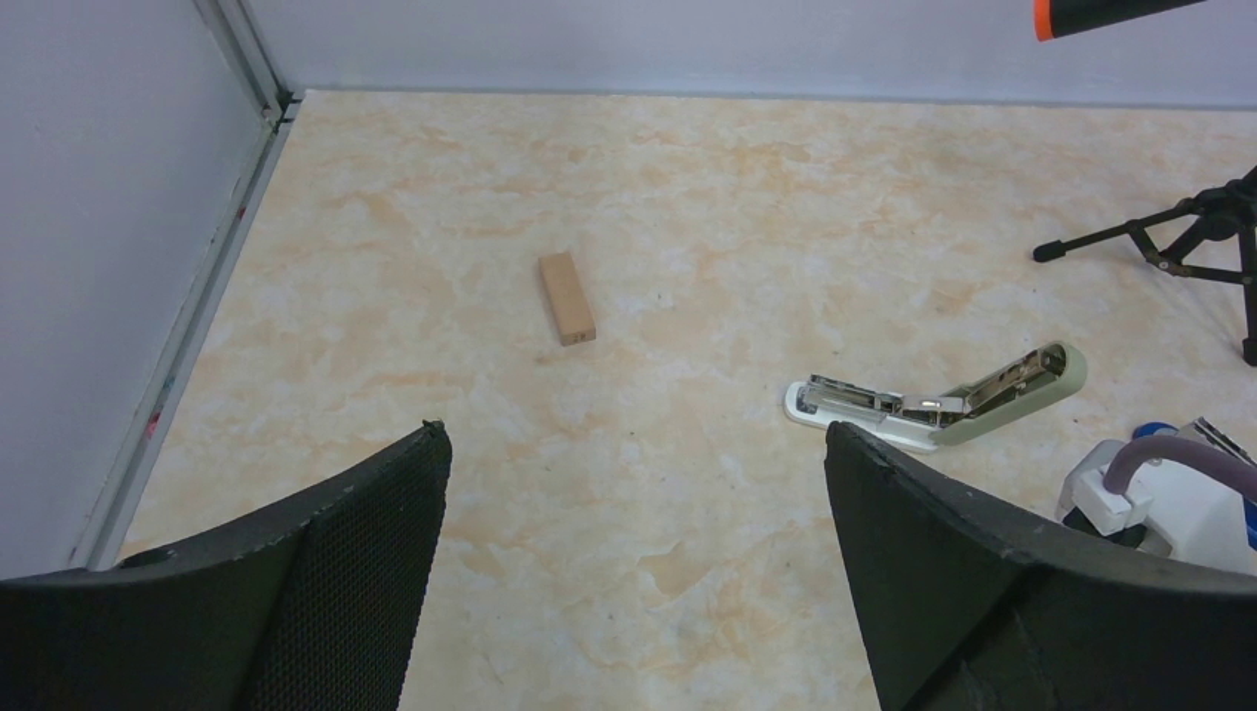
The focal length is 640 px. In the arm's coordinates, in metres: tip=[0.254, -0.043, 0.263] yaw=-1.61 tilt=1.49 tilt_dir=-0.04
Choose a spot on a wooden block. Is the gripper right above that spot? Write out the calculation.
Wooden block: pixel (568, 296)
Where the gripper would land: (618, 652)
Gap right in the image ≈ -0.042 m
Gap up in the image ≈ 0.237 m
Image right, in the arm's axes = (cos(yaw), sin(yaw)) = (cos(-1.61), sin(-1.61)) = (-0.039, -0.999)
Image up, in the arm's axes = (-sin(yaw), cos(yaw)) = (0.999, -0.039)
Move = gap right × image right + gap up × image up = -0.042 × (-0.039, -0.999) + 0.237 × (0.999, -0.039) = (0.238, 0.033) m
New position = tip + move = (0.254, -0.043) + (0.238, 0.033) = (0.492, -0.010) m
Distance to move = √(0.238² + 0.033²) = 0.240 m
Lined up (within 0.02 m)? 0.240 ≥ 0.02, so no
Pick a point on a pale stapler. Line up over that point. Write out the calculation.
Pale stapler: pixel (949, 405)
Where the gripper would land: (618, 652)
Gap right in the image ≈ 0.202 m
Gap up in the image ≈ 0.135 m
Image right, in the arm's axes = (cos(yaw), sin(yaw)) = (cos(-1.61), sin(-1.61)) = (-0.039, -0.999)
Image up, in the arm's axes = (-sin(yaw), cos(yaw)) = (0.999, -0.039)
Move = gap right × image right + gap up × image up = 0.202 × (-0.039, -0.999) + 0.135 × (0.999, -0.039) = (0.127, -0.207) m
New position = tip + move = (0.254, -0.043) + (0.127, -0.207) = (0.381, -0.250) m
Distance to move = √(0.127² + (-0.207)²) = 0.243 m
Lined up to begin with (within 0.02 m)? 0.243 ≥ 0.02, so no
